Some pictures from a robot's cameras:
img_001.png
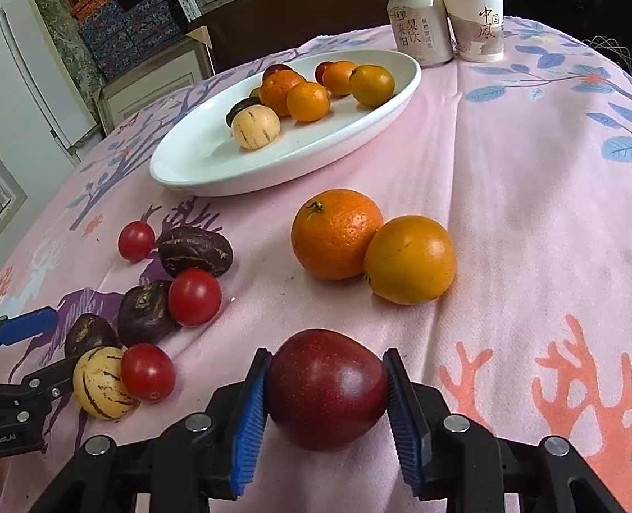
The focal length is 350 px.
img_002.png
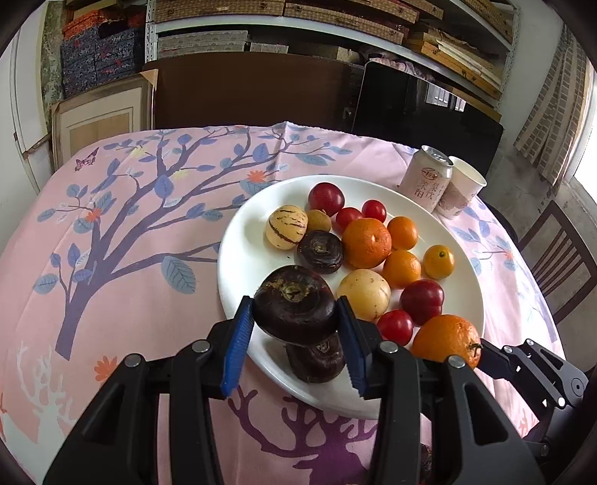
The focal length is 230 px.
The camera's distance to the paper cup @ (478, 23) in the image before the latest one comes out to 267 millimetres.
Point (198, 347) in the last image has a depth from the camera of 75 millimetres.
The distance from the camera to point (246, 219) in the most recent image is 207 millimetres.
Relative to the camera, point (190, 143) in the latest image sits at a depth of 335 millimetres.
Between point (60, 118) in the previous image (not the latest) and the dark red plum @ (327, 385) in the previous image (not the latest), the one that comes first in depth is the dark red plum @ (327, 385) in the previous image (not the latest).
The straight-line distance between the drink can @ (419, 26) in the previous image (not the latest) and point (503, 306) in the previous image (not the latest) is 314 millimetres.
